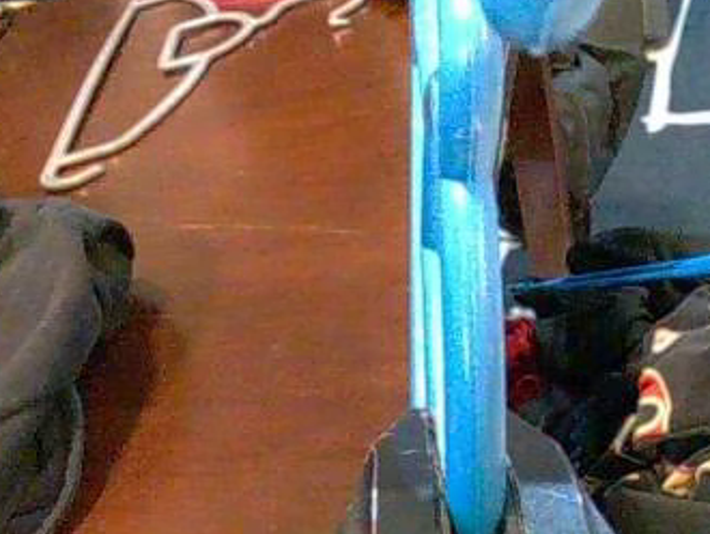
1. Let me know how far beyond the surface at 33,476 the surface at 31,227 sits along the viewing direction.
6.5 centimetres
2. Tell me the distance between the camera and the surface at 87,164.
51.5 centimetres
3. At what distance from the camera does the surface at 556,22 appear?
6.6 centimetres
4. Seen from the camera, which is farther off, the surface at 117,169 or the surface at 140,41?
The surface at 140,41
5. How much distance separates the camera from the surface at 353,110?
46.7 centimetres
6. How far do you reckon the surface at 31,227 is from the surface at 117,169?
16.8 centimetres
